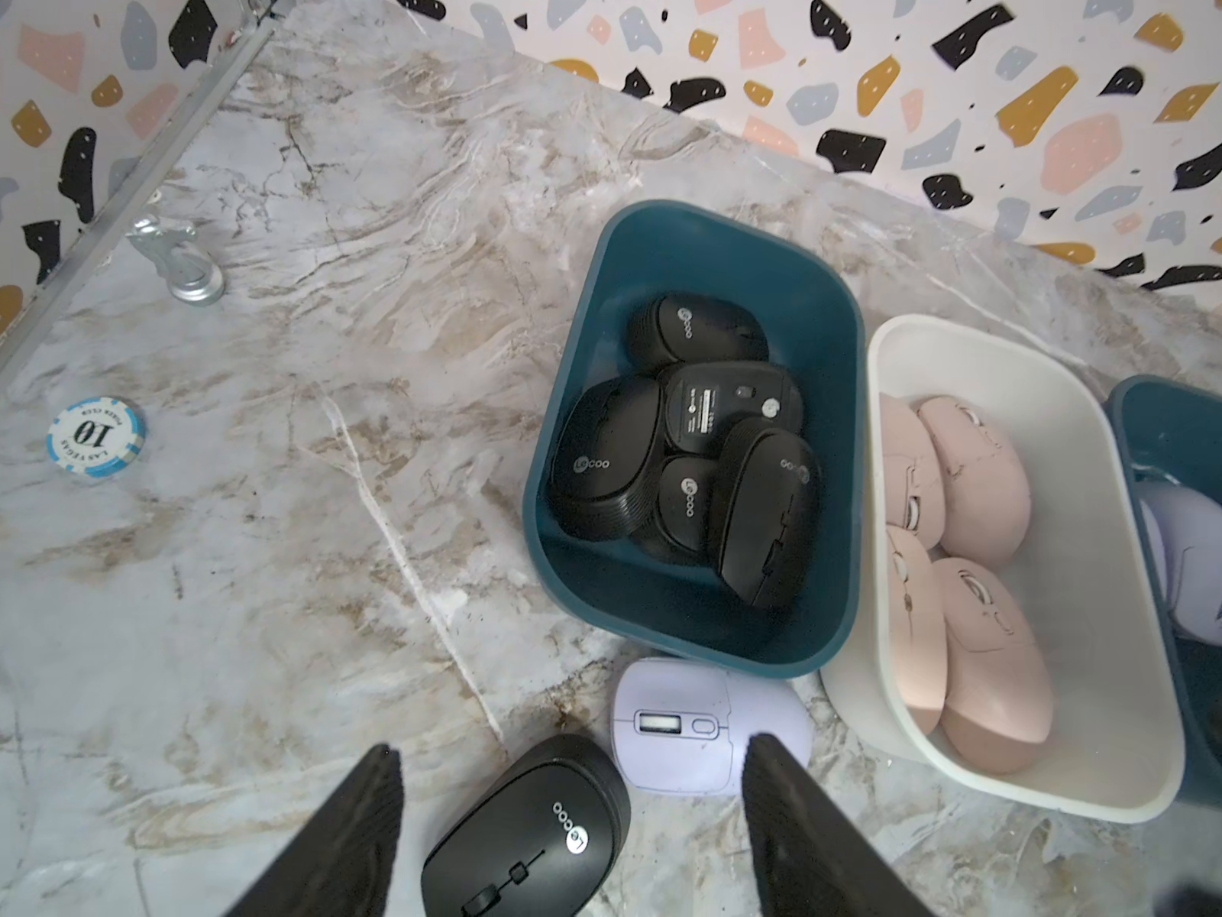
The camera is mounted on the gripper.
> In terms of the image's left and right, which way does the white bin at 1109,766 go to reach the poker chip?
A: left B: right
A: left
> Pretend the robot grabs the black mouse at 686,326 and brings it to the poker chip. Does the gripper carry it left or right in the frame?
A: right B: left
B: left
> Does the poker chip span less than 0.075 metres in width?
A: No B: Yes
B: Yes
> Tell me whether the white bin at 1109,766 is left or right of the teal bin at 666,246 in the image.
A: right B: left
A: right
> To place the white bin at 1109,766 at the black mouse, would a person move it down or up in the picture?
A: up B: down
A: up
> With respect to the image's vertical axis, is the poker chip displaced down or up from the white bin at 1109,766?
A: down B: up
B: up
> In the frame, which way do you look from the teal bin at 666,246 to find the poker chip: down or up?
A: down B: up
A: down
